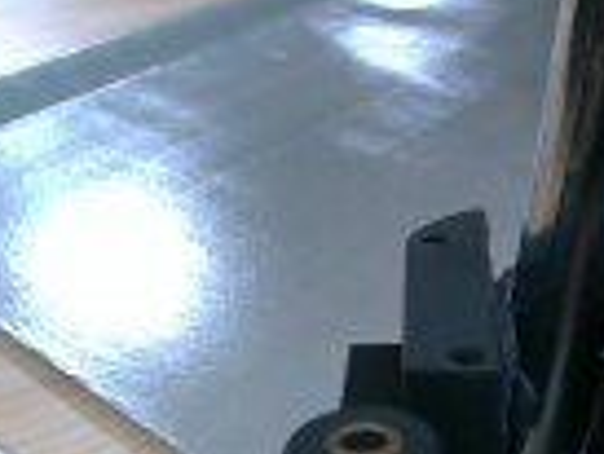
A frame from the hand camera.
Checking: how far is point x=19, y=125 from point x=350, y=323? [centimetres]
Approx. 15.1cm
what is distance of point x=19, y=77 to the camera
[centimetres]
Approx. 36.3cm
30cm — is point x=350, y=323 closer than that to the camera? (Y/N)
Y
